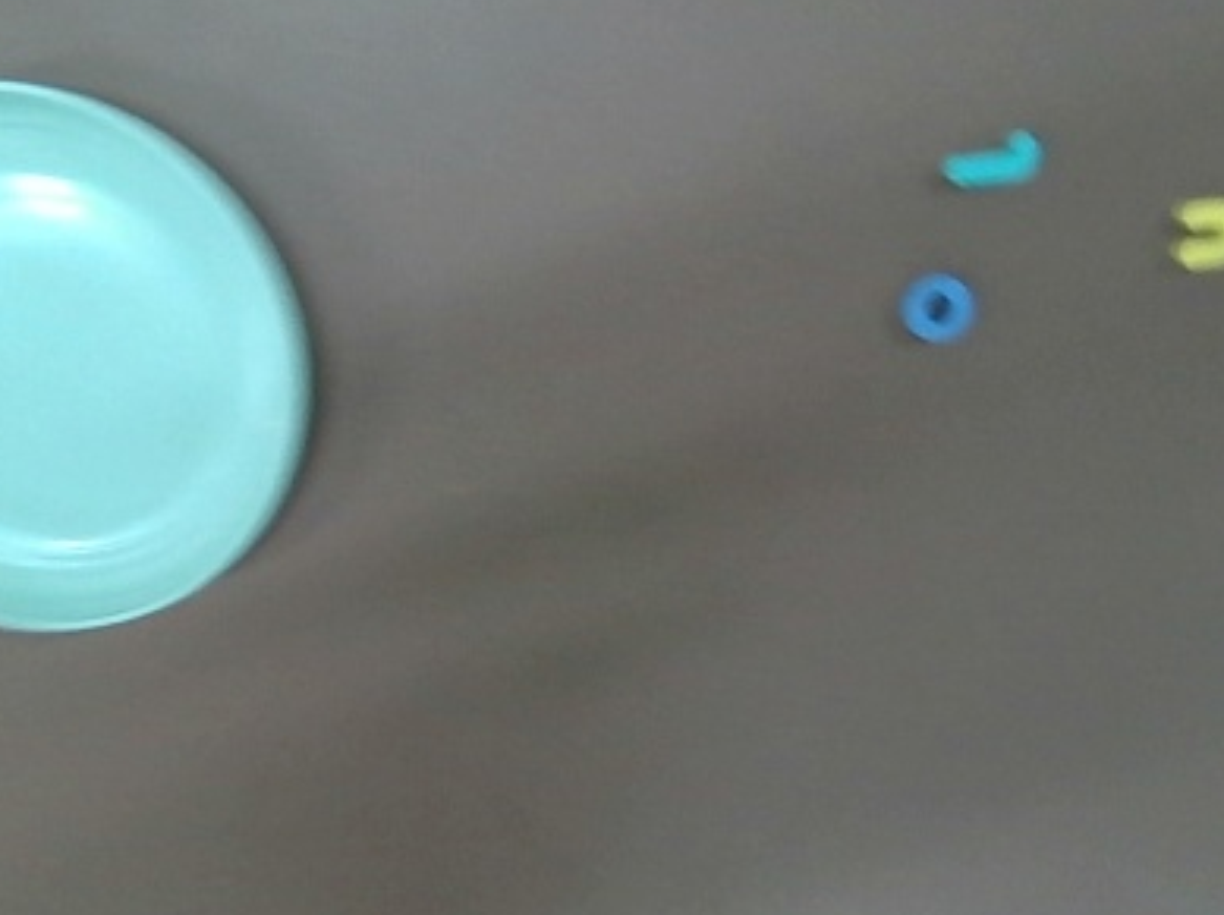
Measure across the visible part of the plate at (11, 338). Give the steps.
True size ≈ 19.7 cm
Opposite edges: (11, 83), (11, 627)
Size in pixels = 627 - 83 = 544 px
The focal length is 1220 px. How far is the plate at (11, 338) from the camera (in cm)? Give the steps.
Depth = focal length · true size / size in pixels = 1220 · 19.7 / 544 = 44.2 cm
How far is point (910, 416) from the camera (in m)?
0.48
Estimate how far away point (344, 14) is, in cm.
42.0
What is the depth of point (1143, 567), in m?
0.52
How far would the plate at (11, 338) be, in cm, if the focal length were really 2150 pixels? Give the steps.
Depth = focal length · true size / size in pixels = 2150 · 19.7 / 544 = 77.9 cm
